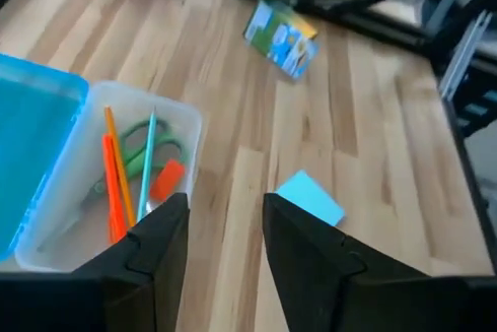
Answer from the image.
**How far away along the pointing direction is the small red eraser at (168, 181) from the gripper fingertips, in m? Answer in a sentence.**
The approach-axis offset between the TCP and the small red eraser at (168, 181) is 0.227 metres.

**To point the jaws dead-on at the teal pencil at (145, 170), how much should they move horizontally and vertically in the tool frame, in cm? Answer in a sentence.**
Aligning the claw with the teal pencil at (145, 170) in gripper coordinates takes 7.0 centimetres to the left and 8.2 centimetres down.

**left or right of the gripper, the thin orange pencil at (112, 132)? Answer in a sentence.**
Compared with the jaws, the thin orange pencil at (112, 132) is off to the left.

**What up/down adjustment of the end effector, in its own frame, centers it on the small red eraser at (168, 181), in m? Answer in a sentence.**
The TCP, moving up or down in the gripper's own frame to center on the small red eraser at (168, 181), needs to go 0.096 metres down.

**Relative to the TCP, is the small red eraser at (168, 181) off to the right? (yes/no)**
No.

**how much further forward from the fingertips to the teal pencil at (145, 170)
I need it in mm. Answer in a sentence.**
The approach depth from the fingertips to the teal pencil at (145, 170) is about 226 millimetres.

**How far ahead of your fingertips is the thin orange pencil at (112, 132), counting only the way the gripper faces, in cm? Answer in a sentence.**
In the pointing direction, the distance still to close between the jaws and the thin orange pencil at (112, 132) is 24.3 centimetres.

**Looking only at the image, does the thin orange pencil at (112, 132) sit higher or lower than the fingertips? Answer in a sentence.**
In the image, the thin orange pencil at (112, 132) appears higher than the fingertips.

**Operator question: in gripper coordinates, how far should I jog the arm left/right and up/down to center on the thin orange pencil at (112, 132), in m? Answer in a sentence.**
In the end effector's frame, pointing the fingers straight at the thin orange pencil at (112, 132) calls for a shift of 0.107 metres to the left and 0.046 metres down.

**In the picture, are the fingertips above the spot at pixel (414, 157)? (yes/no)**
No.

